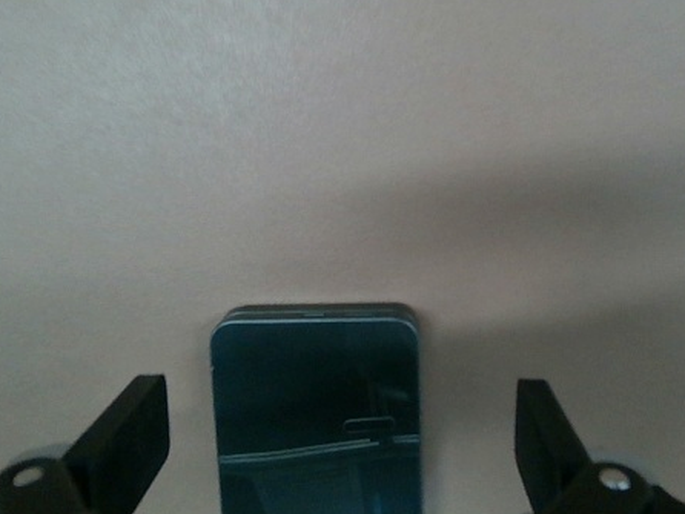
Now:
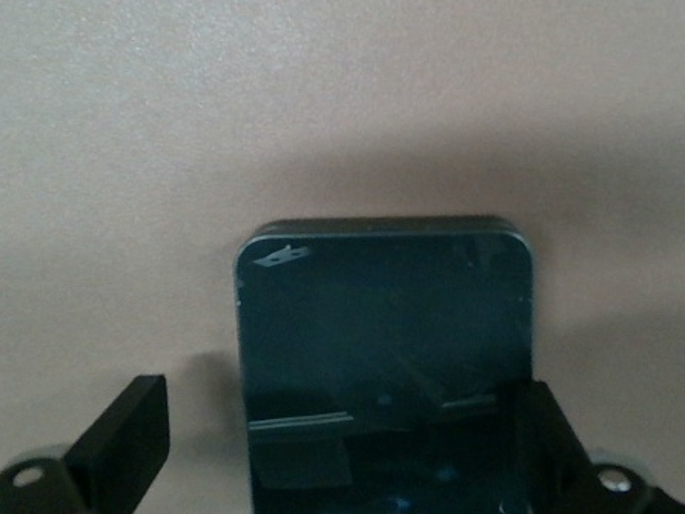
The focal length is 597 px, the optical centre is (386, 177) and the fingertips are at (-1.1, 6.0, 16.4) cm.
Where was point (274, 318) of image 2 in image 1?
[240, 380]
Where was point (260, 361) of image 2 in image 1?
[230, 412]
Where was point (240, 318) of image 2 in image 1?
[213, 378]
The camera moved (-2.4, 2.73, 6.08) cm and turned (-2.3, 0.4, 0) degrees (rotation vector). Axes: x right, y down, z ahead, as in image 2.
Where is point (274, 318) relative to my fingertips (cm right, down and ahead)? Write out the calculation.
Match in image 1: (240, 380)
Lens distortion: small
Without the rotation = (240, 380) rotated by (2.3, -0.4, 0) degrees = (237, 354)
Parallax in x = 237 - 274 = -37 px
Pixels from centre = 237 - 386 = -149 px
Depth = (focal length * move right - pixels from centre * move ahead) / parallax = (597 * (-2.4) - (-149) * 6.08) / (-37) = (-1432.8 - (-905.92)) / (-37) = -526.88 / (-37) = 14.2 cm
Right of the camera = (x - centre x) * depth / focal length = (274 - 386) * 14.2 / 597 = -2.7 cm
Down from the camera = (y - centre y) * depth / focal length = (318 - 177) * 14.2 / 597 = 3.4 cm
From the fingertips = (right, down, depth) - fingertips = (-2.7, 3.4, 14.2) - (-1.1, 6.0, 16.4) = (-1.6, -2.6, -2.2) cm
Between the fingers? no
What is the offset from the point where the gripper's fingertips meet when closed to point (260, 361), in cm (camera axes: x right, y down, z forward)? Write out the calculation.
Match in image 1: (230, 412)
Lens distortion: small
Without the rotation = (230, 412) rotated by (2.3, -0.4, 0) degrees = (228, 385)
Parallax in x = 228 - 260 = -32 px
Pixels from centre = 228 - 386 = -158 px
Depth = (focal length * move right - pixels from centre * move ahead) / parallax = (597 * (-2.4) - (-158) * 6.08) / (-32) = (-1432.8 - (-960.64)) / (-32) = -472.16 / (-32) = 14.8 cm
Right of the camera = (x - centre x) * depth / focal length = (260 - 386) * 14.8 / 597 = -3.1 cm
Down from the camera = (y - centre y) * depth / focal length = (361 - 177) * 14.8 / 597 = 4.6 cm
From the fingertips = (right, down, depth) - fingertips = (-3.1, 4.6, 14.8) - (-1.1, 6.0, 16.4) = (-2.0, -1.4, -1.6) cm
Between the fingers? maybe
